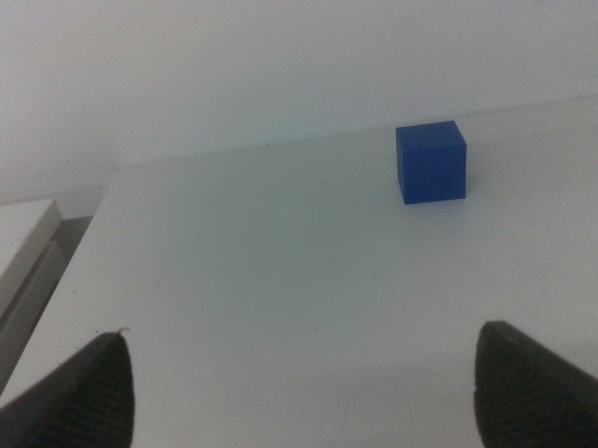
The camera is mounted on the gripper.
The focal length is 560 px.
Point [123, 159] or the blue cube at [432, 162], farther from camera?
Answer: point [123, 159]
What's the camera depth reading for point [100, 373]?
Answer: 10.0 cm
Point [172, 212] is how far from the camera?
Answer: 53.3 cm
